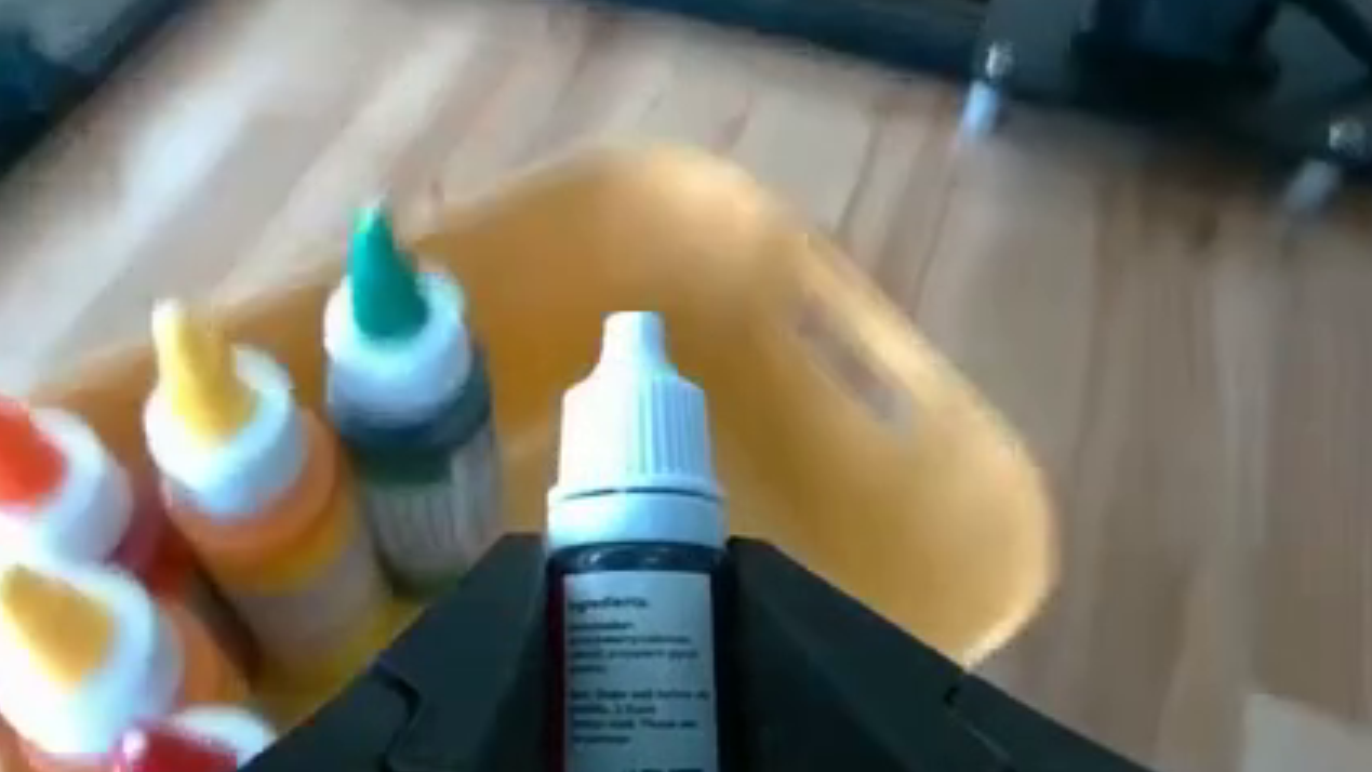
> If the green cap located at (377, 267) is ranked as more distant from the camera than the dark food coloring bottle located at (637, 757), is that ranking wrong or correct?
Correct
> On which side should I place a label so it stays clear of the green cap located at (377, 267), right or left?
Right
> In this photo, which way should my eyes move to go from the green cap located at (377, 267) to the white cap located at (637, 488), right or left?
Right
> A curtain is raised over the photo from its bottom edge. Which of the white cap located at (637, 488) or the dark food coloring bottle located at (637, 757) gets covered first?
The dark food coloring bottle
